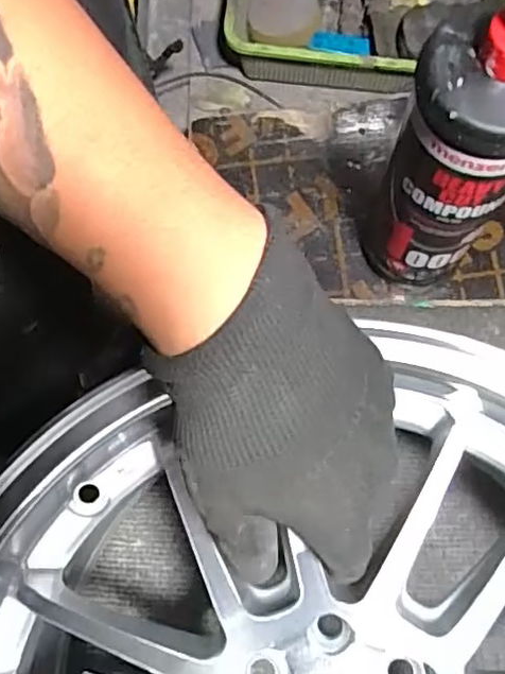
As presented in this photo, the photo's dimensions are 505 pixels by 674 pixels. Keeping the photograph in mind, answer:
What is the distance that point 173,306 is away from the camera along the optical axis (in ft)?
0.612

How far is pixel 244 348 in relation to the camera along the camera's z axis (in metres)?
0.188

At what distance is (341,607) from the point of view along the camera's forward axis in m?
0.294

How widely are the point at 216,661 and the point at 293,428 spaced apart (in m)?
0.151

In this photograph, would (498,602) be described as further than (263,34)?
No

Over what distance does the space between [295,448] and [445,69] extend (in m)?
0.210

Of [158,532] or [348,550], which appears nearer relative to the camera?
[348,550]

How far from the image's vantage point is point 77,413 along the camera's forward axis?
30.8 cm

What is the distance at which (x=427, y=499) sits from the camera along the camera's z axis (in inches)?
11.94

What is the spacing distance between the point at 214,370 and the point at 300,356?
0.097 feet

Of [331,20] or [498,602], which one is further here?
[331,20]

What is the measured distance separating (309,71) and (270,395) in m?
0.626

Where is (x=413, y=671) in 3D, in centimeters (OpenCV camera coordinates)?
(8.1, 16.9, 31.3)

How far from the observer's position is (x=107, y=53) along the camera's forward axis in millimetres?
199

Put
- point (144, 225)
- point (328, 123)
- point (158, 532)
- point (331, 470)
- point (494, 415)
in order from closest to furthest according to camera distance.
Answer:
point (144, 225), point (331, 470), point (494, 415), point (158, 532), point (328, 123)

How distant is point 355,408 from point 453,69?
184mm

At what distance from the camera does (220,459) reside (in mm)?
212

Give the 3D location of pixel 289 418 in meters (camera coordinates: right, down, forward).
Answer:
(0.012, 0.027, 0.205)

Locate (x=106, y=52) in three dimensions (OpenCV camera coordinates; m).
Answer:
(-0.044, -0.087, 0.199)

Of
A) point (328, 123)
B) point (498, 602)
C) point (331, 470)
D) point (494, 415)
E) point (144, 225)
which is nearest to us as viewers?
point (144, 225)

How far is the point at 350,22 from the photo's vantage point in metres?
0.754

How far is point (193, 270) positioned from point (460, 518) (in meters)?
0.354

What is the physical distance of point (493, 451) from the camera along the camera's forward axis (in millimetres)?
322
